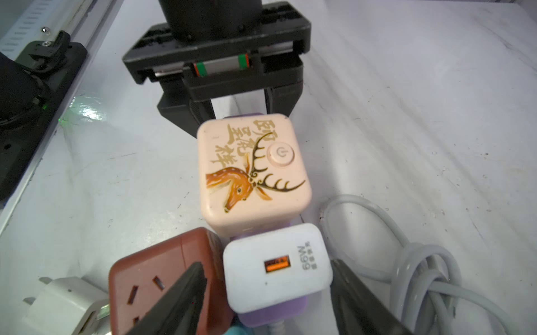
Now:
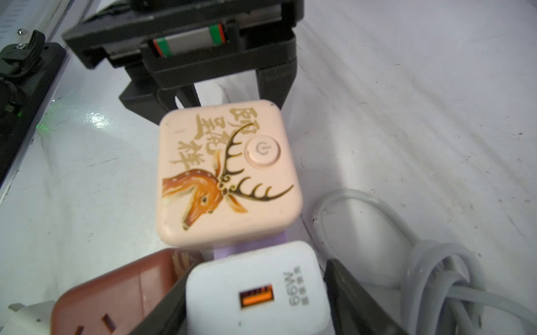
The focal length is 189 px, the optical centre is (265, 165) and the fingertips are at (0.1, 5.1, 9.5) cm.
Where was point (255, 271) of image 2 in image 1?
[275, 245]
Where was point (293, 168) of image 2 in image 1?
[304, 168]
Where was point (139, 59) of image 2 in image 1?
[177, 77]
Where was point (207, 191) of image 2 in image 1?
[240, 183]
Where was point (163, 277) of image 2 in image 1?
[201, 249]
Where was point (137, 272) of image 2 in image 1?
[179, 244]
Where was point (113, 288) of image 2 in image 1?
[160, 256]
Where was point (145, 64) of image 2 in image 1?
[184, 81]
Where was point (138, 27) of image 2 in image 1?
[184, 55]
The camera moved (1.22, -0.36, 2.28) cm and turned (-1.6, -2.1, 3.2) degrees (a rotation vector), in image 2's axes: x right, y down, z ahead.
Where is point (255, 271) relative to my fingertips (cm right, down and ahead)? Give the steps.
Match in image 1: (275, 245)
Lens distortion: small
Corrected for the turn = (275, 245) rotated by (1.6, 2.1, -3.2) degrees = (286, 238)
Parallax in y = 238 − 271 = -33 px
Pixels from centre = 238 − 165 = 73 px
Depth = (focal length × move down − pixels from centre × move ahead) / parallax = (189 × (-0.36) − 73 × 2.28) / (-33) = (-68.04 − 166.44) / (-33) = -234.48 / (-33) = 7.1 cm
Right of the camera ≈ -0.4 cm
Down from the camera ≈ 3.7 cm
From the fingertips = (right, down, depth) − fingertips = (-0.4, 3.7, 7.1) − (0.1, 5.1, 9.5) = (-0.5, -1.4, -2.4) cm
Between the fingers? no
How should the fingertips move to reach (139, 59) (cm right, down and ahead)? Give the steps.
Match in image 1: (177, 77)
Lens distortion: small
Corrected for the turn = (177, 77) rotated by (1.6, 2.1, -3.2) degrees = (179, 77)
Parallax in x = 179 − 139 = 40 px
Pixels from centre = 179 − 265 = -86 px
Depth = (focal length × move right − pixels from centre × move ahead) / parallax = (189 × 1.22 − (-86) × 2.28) / 40 = (230.58 − (-196.08)) / 40 = 426.66 / 40 = 10.7 cm
Right of the camera ≈ -7.2 cm
Down from the camera ≈ -5.6 cm
From the fingertips = (right, down, depth) − fingertips = (-7.2, -5.6, 10.7) − (0.1, 5.1, 9.5) = (-7.3, -10.7, 1.2) cm
Between the fingers? no
